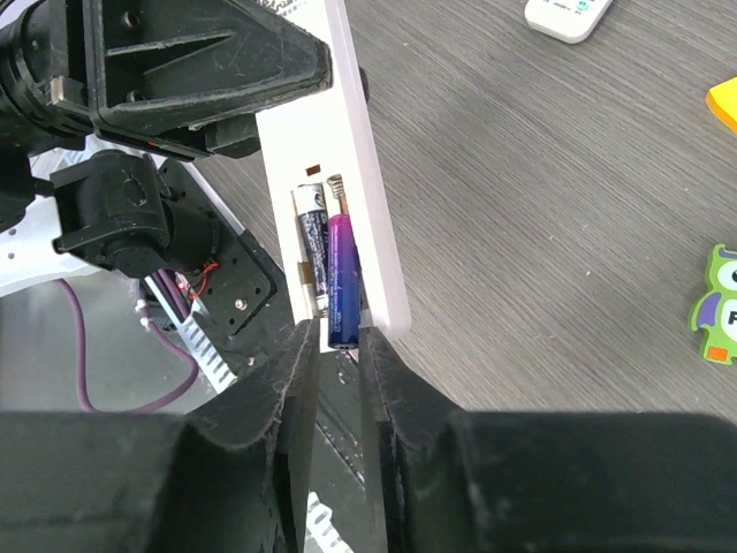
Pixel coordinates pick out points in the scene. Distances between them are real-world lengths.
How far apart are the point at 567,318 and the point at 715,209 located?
0.111m

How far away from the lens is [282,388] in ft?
0.301

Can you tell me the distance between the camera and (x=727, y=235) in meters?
0.315

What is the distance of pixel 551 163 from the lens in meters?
0.362

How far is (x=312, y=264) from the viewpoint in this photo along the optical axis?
0.549 ft

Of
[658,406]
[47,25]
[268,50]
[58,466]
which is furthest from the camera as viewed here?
[658,406]

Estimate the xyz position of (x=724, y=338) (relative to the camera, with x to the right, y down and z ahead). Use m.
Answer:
(0.206, 0.036, 0.295)

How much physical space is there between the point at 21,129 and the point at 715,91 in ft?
1.280

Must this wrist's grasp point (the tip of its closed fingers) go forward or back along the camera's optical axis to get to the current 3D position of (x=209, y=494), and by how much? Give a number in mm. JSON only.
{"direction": "back", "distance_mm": 103}

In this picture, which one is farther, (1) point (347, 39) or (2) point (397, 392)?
(1) point (347, 39)

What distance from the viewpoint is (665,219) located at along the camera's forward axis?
0.329 meters

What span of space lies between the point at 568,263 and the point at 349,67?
243mm

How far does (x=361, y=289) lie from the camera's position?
6.26 inches

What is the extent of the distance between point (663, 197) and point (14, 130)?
1.238 ft

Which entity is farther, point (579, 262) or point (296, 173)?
point (579, 262)

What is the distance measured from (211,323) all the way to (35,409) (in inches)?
11.79

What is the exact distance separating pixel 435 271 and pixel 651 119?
0.177 m

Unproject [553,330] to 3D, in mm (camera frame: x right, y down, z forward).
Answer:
(128, 37, 351)

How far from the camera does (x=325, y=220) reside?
6.56 inches

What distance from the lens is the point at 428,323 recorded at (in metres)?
0.389

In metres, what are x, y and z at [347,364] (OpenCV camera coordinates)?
(-0.018, 0.073, 0.414)

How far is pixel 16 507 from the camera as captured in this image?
0.029 metres

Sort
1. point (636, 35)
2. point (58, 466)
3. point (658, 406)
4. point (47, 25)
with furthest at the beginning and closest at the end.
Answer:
point (636, 35) > point (658, 406) > point (47, 25) > point (58, 466)

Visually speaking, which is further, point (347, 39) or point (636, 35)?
point (636, 35)

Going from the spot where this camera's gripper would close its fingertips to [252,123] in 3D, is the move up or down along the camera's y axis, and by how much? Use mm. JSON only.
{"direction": "up", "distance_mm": 80}

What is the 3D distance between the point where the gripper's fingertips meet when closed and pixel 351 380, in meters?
0.271

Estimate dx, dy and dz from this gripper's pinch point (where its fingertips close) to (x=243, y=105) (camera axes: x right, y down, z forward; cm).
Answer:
(-3.3, -7.6, 2.0)
